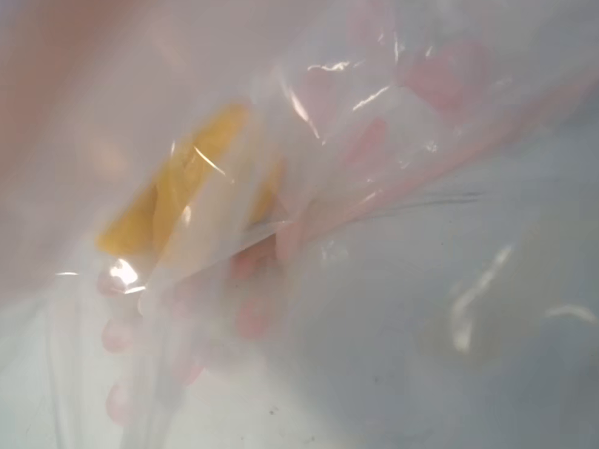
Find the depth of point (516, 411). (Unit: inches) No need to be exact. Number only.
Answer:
6
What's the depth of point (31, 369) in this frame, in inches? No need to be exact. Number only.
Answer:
10
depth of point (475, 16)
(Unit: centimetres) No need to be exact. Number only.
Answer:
23
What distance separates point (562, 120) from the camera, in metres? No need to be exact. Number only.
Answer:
0.20
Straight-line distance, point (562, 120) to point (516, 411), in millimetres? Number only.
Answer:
106
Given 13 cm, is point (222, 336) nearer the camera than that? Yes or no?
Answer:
No.
